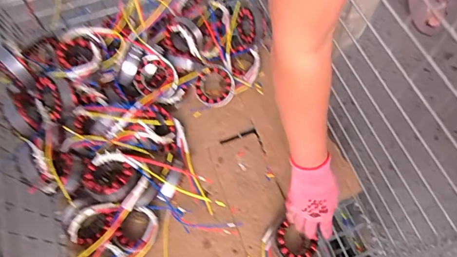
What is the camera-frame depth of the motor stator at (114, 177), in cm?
66.0
